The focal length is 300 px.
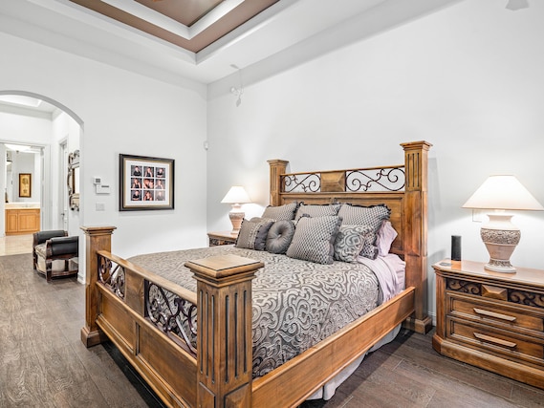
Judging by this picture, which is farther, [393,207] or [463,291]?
[393,207]

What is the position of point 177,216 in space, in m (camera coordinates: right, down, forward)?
(-1.57, 0.21, 4.99)

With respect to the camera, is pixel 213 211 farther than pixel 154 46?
Yes

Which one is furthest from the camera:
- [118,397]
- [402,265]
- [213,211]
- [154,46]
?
[213,211]

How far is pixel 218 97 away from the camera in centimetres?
507

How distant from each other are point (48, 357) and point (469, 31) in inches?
167

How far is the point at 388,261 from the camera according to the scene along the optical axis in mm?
2549

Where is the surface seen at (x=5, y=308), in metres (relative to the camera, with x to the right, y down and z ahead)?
(-2.84, 1.11, 3.22)

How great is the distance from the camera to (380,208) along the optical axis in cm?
270

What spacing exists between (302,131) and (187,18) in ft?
6.75

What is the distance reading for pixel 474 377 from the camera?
196 cm

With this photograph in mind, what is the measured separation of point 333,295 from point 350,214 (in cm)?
114

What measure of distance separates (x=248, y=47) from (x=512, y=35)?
2822 mm

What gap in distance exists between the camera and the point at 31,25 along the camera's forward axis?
3.56m

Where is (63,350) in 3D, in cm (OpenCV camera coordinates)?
(-161, 113, 233)

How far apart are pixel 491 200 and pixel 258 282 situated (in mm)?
1716

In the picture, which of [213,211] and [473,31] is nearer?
[473,31]

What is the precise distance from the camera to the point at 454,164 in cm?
264

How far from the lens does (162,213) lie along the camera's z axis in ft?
15.8

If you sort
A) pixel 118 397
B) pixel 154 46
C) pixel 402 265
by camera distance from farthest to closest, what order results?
pixel 154 46 > pixel 402 265 > pixel 118 397

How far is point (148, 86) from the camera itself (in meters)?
4.60

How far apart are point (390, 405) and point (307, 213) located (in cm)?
172

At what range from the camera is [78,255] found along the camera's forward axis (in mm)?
4498
